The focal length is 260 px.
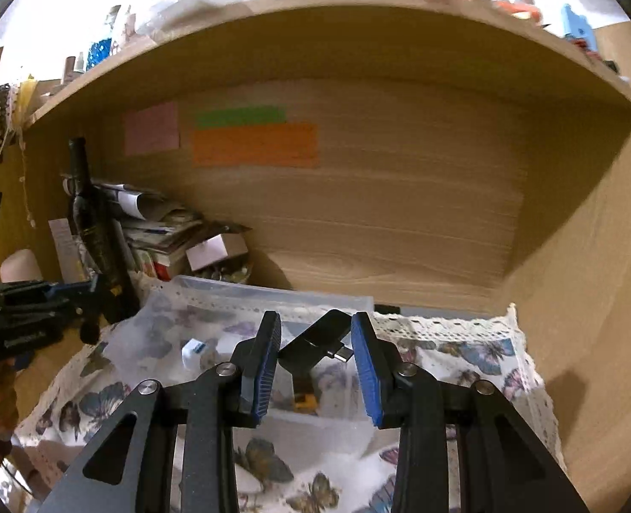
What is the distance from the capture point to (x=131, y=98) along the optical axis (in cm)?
29.0

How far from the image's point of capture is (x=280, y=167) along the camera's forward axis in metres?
0.361

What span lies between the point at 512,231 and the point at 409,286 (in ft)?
0.630

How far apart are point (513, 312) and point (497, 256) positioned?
105 millimetres

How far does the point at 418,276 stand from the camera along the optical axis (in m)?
0.390

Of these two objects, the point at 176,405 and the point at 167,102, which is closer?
the point at 176,405

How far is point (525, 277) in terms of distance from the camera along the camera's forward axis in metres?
0.282

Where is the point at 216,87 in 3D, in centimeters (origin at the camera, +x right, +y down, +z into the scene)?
(-15.0, -25.5, 31.8)

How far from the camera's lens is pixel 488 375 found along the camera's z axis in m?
0.254

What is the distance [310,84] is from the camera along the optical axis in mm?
298

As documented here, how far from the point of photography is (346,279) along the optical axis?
41.8 centimetres

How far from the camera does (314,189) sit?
1.202 feet

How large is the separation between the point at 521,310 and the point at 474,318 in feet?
0.244

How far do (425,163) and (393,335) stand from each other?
0.774ft

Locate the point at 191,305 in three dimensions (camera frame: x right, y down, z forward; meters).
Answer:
(-0.184, 0.073, 0.354)

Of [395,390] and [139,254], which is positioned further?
[139,254]

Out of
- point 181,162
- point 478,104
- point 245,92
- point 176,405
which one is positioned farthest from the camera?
point 181,162

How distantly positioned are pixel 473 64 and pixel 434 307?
362 millimetres

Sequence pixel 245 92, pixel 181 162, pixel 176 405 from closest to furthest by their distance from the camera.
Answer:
pixel 176 405 → pixel 245 92 → pixel 181 162

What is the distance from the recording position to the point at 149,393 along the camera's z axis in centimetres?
6.2

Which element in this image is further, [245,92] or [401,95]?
[245,92]

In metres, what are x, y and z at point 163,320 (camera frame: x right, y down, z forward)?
(-0.221, 0.093, 0.329)

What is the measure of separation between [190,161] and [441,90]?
0.394 m
